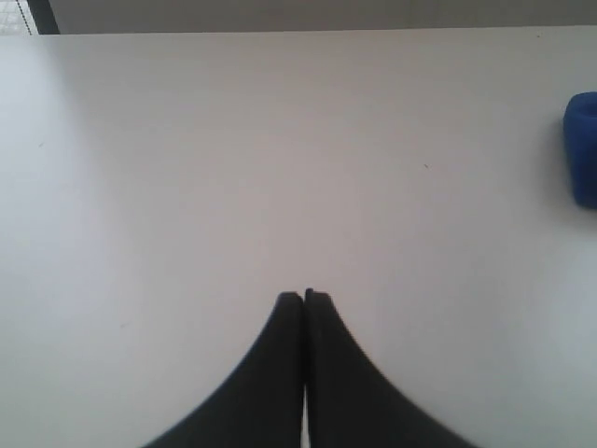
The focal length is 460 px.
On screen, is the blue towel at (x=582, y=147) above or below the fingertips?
above

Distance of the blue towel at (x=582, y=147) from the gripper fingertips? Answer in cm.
35.2 cm

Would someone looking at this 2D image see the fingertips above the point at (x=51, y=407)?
yes

